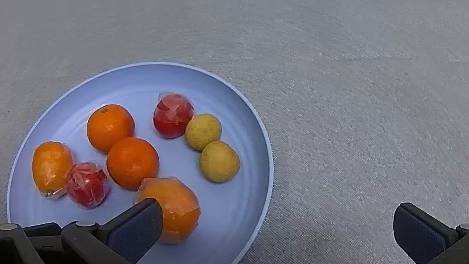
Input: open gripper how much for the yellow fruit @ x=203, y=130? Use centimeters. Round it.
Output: I'd estimate 3 cm.
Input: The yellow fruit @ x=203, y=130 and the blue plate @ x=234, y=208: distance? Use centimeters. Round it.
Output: Roughly 6 cm in a straight line.
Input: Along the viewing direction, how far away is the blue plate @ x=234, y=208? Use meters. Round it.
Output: 0.23 m from the camera.
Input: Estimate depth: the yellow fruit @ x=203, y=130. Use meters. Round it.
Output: 0.24 m from the camera.
